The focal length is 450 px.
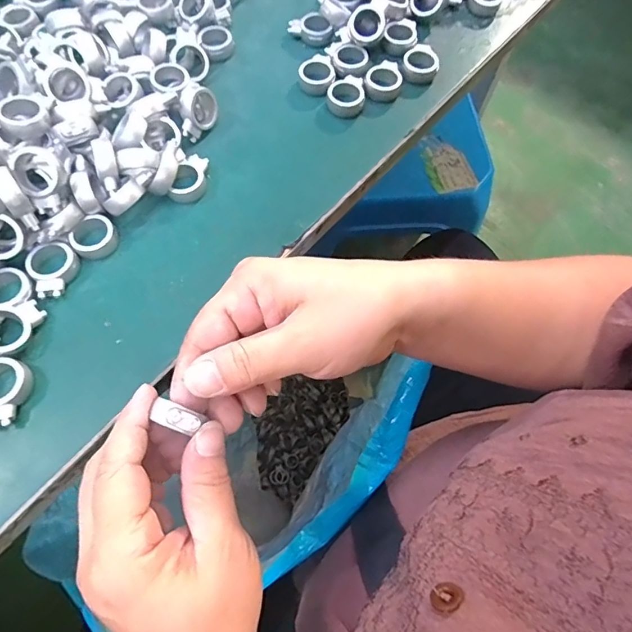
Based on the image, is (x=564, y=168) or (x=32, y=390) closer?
(x=32, y=390)

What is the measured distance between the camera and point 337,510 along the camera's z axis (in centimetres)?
31.1

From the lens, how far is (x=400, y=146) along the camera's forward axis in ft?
1.014

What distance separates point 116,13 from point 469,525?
388mm

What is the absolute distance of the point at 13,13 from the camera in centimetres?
33.6

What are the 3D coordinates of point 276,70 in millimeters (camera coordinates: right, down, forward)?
(-29, -178, 326)

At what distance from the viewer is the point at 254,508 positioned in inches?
27.58

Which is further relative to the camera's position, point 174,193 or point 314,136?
point 314,136

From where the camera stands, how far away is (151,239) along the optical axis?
0.886ft

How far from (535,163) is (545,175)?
0.044 metres

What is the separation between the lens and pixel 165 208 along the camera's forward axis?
0.920 feet

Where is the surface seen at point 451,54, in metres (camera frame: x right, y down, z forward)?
(0.101, -0.196, 0.337)

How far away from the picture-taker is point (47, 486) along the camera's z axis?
0.703ft

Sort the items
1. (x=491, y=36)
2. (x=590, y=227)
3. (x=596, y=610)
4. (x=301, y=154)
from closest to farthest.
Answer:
(x=596, y=610)
(x=301, y=154)
(x=491, y=36)
(x=590, y=227)

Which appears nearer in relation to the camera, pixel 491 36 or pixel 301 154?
pixel 301 154

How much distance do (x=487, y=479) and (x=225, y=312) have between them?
0.147 metres

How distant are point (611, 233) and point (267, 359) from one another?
125.8cm

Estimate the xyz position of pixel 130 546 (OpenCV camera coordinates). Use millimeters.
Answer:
(-71, 88, 171)

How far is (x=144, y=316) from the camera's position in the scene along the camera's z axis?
251mm

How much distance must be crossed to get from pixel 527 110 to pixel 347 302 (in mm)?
1283

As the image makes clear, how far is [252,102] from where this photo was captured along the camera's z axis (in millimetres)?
315

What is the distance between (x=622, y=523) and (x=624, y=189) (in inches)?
52.51

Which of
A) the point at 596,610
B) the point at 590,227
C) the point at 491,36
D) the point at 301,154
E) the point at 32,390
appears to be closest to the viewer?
the point at 596,610
